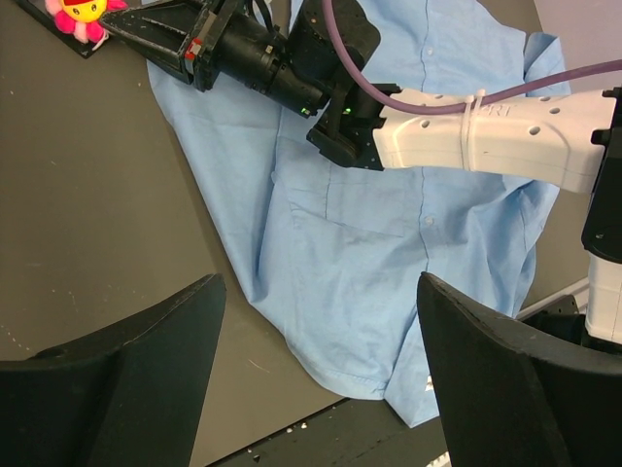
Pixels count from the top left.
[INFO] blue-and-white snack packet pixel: no blue-and-white snack packet visible
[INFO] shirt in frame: yes
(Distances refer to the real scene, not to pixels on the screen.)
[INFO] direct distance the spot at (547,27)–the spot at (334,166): 63 centimeters
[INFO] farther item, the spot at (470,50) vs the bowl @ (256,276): not found
